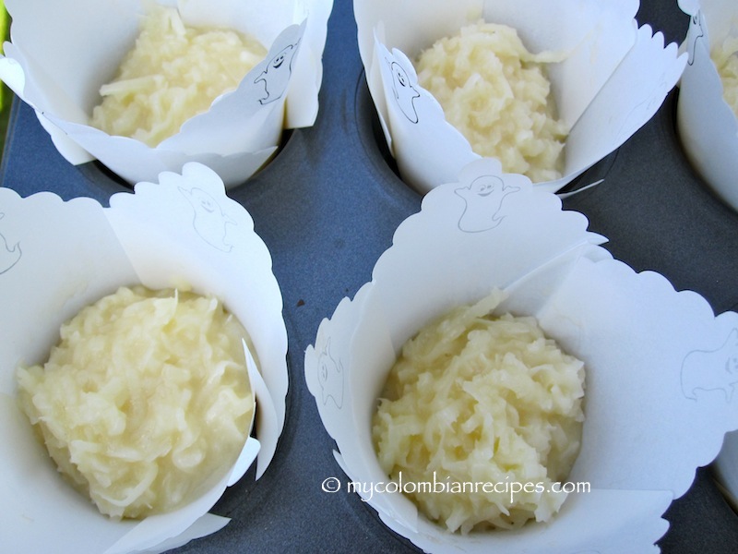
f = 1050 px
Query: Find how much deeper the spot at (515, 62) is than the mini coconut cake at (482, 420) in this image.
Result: by 4.6 centimeters
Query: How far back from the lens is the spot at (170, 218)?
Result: Somewhere near 24.1 centimeters.
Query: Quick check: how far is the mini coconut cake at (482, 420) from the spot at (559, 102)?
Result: Around 9.8 centimeters, point to point.
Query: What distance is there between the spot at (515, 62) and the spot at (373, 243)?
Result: ~6.4 centimeters
